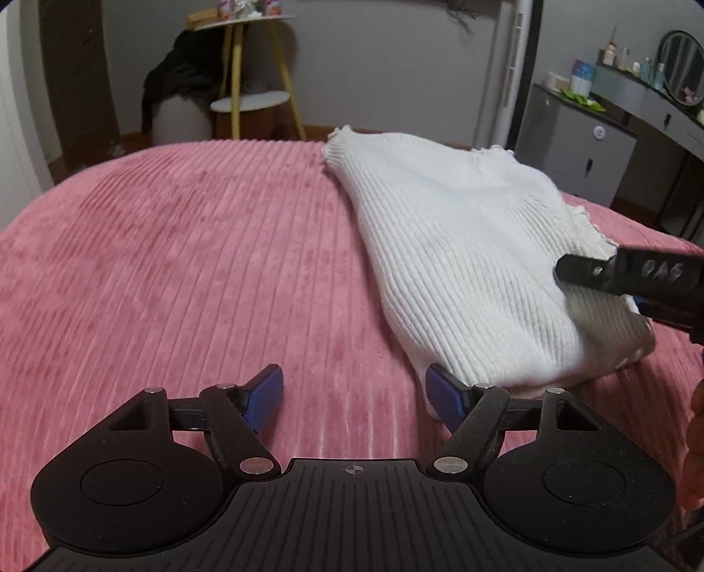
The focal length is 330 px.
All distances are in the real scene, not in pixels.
**Question:** Give an estimate of the distance between the point at (117, 308) and the point at (307, 145). Round it. Reply in plain English.
**Answer:** The point at (117, 308) and the point at (307, 145) are 0.28 m apart.

**Question:** Figure out the depth difference between the point at (99, 223) and the closer point at (117, 308)
Round it. Reply in plain English.
**Answer:** The point at (99, 223) is farther from the camera than the point at (117, 308) by 0.06 m.

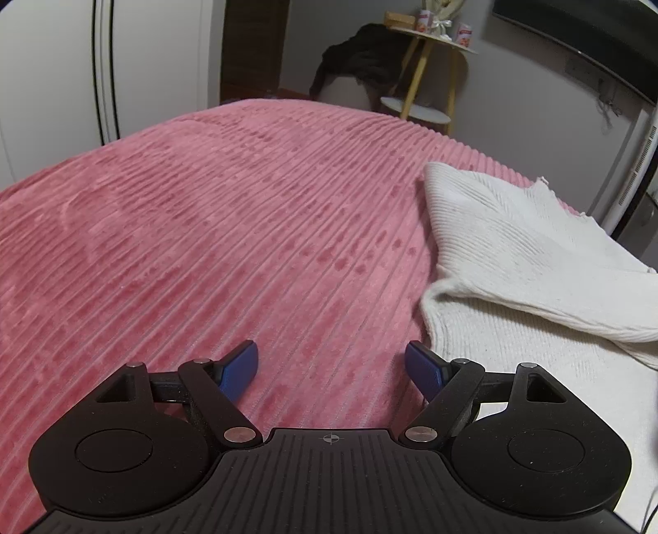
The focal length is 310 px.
**Question:** Give an estimate of the distance between the point at (344, 196) and the point at (520, 53). Round it. Reply in plain English.
**Answer:** The point at (344, 196) and the point at (520, 53) are 1.65 m apart.

**Question:** Figure out the depth difference between the point at (475, 48) and the closer point at (286, 178)
Round it. Reply in plain English.
**Answer:** The point at (475, 48) is farther from the camera than the point at (286, 178) by 0.93 m.

